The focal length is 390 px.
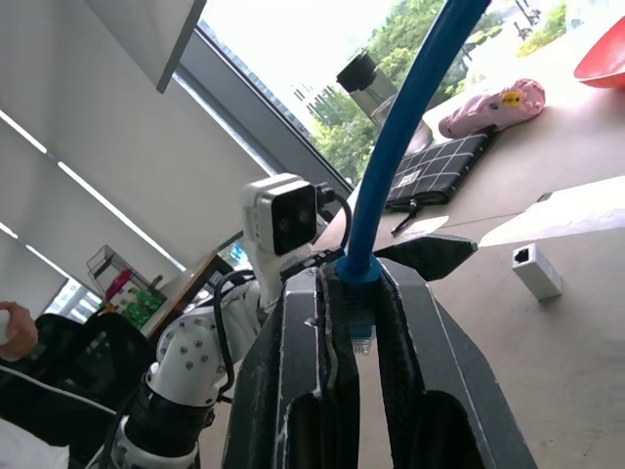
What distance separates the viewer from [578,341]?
0.228 meters

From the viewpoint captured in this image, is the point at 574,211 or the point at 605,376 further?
the point at 574,211

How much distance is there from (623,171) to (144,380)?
1.345 ft

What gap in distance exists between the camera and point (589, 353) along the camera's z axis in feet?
0.714

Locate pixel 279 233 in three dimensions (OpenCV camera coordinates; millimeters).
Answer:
(-17, -1, 242)

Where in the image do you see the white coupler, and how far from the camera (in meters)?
(537,271), 0.257 meters

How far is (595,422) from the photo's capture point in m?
0.192

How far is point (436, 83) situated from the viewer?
0.216 feet

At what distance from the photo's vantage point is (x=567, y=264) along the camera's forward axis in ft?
0.889

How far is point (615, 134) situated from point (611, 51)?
118 mm

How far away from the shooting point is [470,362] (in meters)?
0.063

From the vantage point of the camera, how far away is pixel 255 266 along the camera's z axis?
0.254 metres

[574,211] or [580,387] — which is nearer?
[580,387]

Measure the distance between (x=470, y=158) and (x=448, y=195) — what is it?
5.8 centimetres

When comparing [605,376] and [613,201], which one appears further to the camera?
[613,201]

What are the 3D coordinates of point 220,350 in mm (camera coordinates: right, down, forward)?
(-67, 89, 295)

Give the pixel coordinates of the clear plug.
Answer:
[363, 338]

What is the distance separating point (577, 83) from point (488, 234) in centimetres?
24.2

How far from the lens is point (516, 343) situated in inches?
10.15
